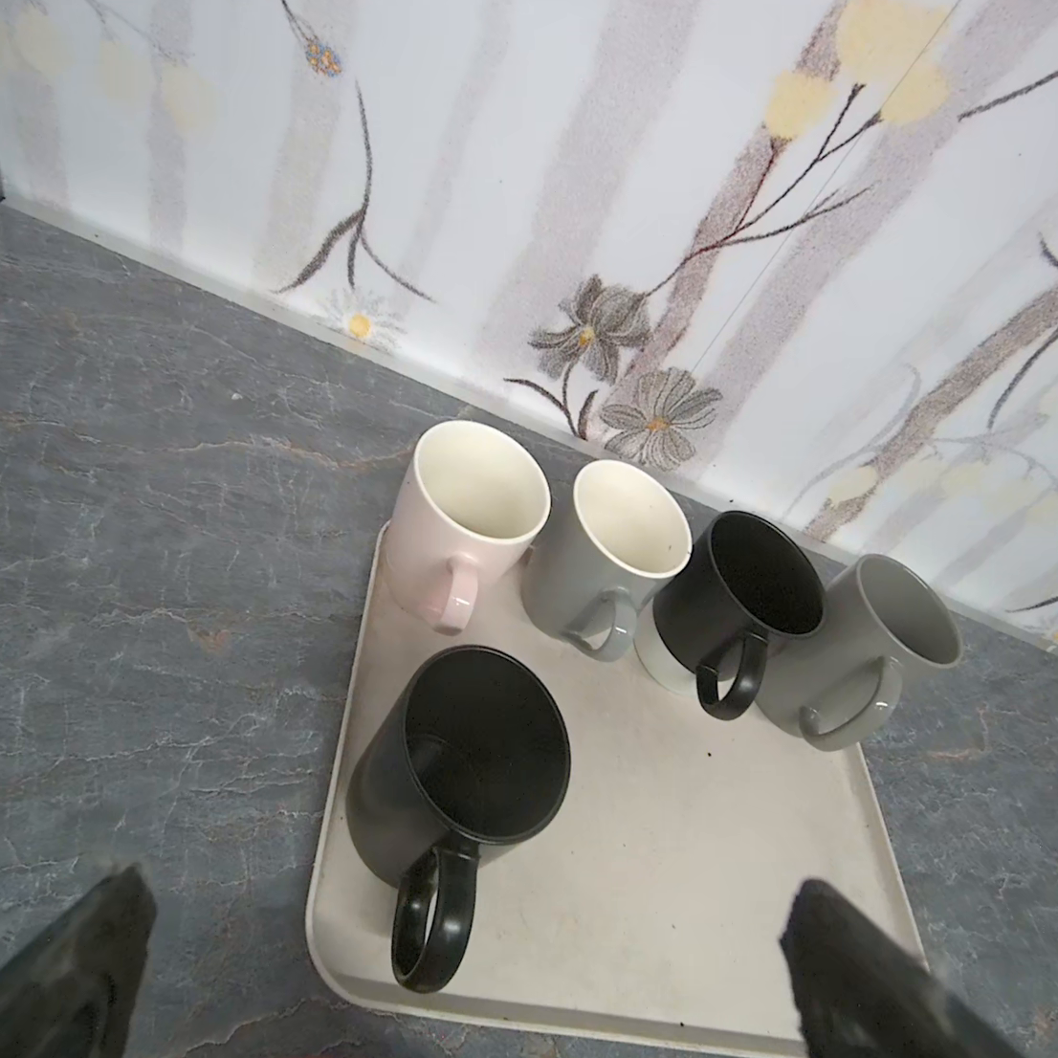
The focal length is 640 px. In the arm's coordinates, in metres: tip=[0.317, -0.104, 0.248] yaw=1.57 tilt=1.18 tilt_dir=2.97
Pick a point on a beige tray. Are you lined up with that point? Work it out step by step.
Beige tray: at (631, 913)
Spot straight below the gripper: (241, 1021)
Error right in the image ≈ 0.193 m
Error up in the image ≈ 0.048 m
Image right, in the arm's axes = (cos(yaw), sin(yaw)) = (cos(1.57), sin(1.57)) = (0.001, 1.000)
Image up, in the arm's axes = (-sin(yaw), cos(yaw)) = (-1.000, 0.001)
Move = error right × image right + error up × image up = 0.193 × (0.001, 1.000) + 0.048 × (-1.000, 0.001) = (-0.048, 0.193) m
Goal = tip + move = (0.317, -0.104) + (-0.048, 0.193) = (0.269, 0.089) m
Distance to move = √((-0.048)² + 0.193²) = 0.199 m
Lined up (within 0.02 m)? 0.199 ≥ 0.02, so no
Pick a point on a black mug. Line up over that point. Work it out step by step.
Black mug: at (765, 585)
Spot straight below the gripper: (241, 1021)
Error right in the image ≈ 0.281 m
Error up in the image ≈ 0.223 m
Image right, in the arm's axes = (cos(yaw), sin(yaw)) = (cos(1.57), sin(1.57)) = (0.001, 1.000)
Image up, in the arm's axes = (-sin(yaw), cos(yaw)) = (-1.000, 0.001)
Move = error right × image right + error up × image up = 0.281 × (0.001, 1.000) + 0.223 × (-1.000, 0.001) = (-0.223, 0.281) m
Goal = tip + move = (0.317, -0.104) + (-0.223, 0.281) = (0.094, 0.177) m
Distance to move = √((-0.223)² + 0.281²) = 0.359 m
Lined up to begin with (within 0.02 m)? 0.359 ≥ 0.02, so no
